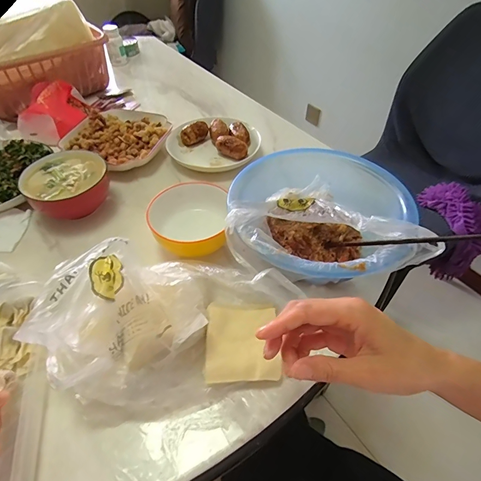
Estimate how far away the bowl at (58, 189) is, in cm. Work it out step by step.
Endpoints: (18, 184), (109, 184)
True size ~ 14.9 cm
Size in the image = 109 - 18 = 91 px
Focal length ~ 340 px
Depth = focal length * true size / size in the image = 340 * 14.9 / 91 = 55.7 cm
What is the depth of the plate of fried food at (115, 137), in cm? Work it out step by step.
Endpoints: (64, 136), (160, 148)
True size ~ 19.5 cm
Size in the image = sqrt((160 - 64)**2 + (148 - 136)**2) = 97 px
Depth = focal length * true size / size in the image = 340 * 19.5 / 97 = 68.4 cm
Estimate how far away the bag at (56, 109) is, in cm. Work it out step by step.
Endpoints: (18, 115), (87, 115)
True size ~ 14.5 cm
Size in the image = 87 - 18 = 69 px
Depth = focal length * true size / size in the image = 340 * 14.5 / 69 = 71.4 cm
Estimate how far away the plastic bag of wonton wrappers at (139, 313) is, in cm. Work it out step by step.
Endpoints: (15, 336), (300, 293)
True size ~ 30.7 cm
Size in the image = sqrt((300 - 15)**2 + (336 - 293)**2) = 288 px
Depth = focal length * true size / size in the image = 340 * 30.7 / 288 = 36.2 cm
